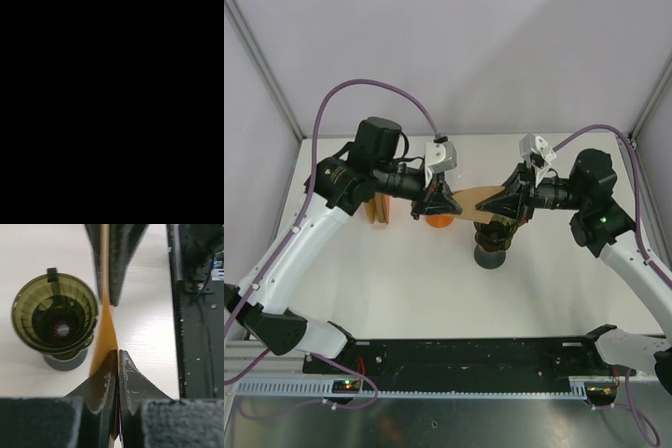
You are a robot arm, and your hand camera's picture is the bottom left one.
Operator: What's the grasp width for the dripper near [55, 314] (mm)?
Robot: I'd estimate 107 millimetres.
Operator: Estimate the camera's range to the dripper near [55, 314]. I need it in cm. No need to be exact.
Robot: Roughly 37 centimetres.
